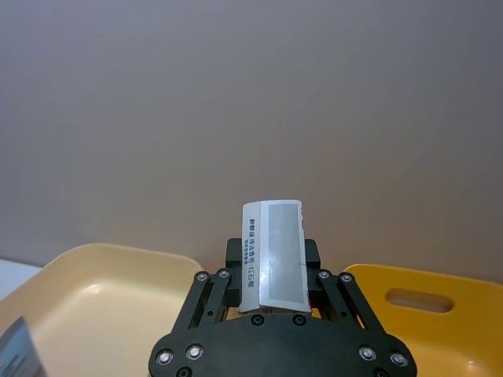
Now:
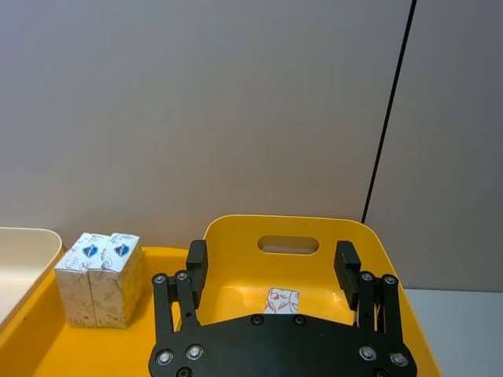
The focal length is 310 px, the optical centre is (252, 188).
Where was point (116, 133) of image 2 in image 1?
[267, 182]
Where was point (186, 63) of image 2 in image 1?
[344, 126]
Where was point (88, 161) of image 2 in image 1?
[237, 204]
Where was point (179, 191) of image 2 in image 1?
[315, 237]
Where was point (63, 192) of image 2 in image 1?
[209, 228]
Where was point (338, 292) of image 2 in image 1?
[477, 361]
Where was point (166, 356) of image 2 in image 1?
on the gripper
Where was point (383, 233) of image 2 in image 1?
out of view
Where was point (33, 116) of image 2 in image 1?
[200, 164]
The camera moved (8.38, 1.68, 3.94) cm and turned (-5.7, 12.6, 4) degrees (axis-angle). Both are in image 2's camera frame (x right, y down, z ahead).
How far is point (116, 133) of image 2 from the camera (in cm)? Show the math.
In image 1: (267, 182)
Lens distortion: small
Without the rotation = (267, 182) rotated by (5.7, -12.6, -4) degrees = (197, 152)
Disparity in x = 197 - 116 = 81 px
Pixels from centre = 197 - 252 = -55 px
Depth = (focal length * move right - pixels from centre * move ahead) / disparity = (310 * 8.38 - (-55) * 3.94) / 81 = (2597.8 - (-216.7)) / 81 = 2814.5 / 81 = 34.7 cm
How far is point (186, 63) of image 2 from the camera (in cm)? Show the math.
In image 1: (344, 126)
Lens distortion: small
Without the rotation = (344, 126) rotated by (5.7, -12.6, -4) degrees = (269, 92)
Disparity in x = 269 - 186 = 83 px
Pixels from centre = 269 - 252 = 17 px
Depth = (focal length * move right - pixels from centre * move ahead) / disparity = (310 * 8.38 - 17 * 3.94) / 83 = (2597.8 - 66.98) / 83 = 2530.82 / 83 = 30.5 cm
